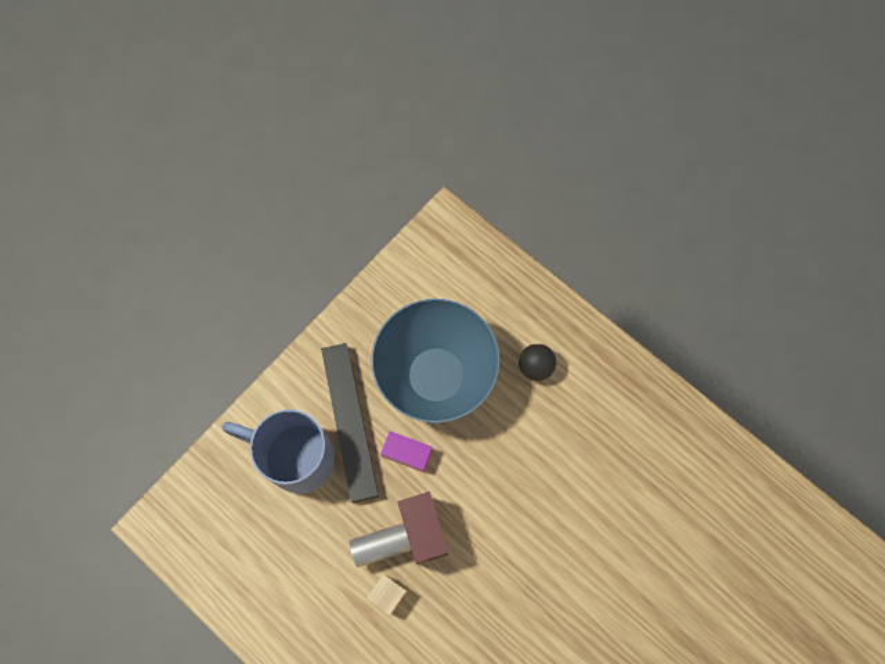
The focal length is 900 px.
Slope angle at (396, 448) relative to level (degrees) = 1
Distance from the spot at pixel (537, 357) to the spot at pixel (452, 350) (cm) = 9.4
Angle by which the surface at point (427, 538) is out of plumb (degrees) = 90
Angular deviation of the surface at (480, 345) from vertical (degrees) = 27
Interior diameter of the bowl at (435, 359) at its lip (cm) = 12.4
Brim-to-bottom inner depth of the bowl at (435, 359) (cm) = 6.4
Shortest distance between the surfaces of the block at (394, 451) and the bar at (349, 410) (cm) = 1.1
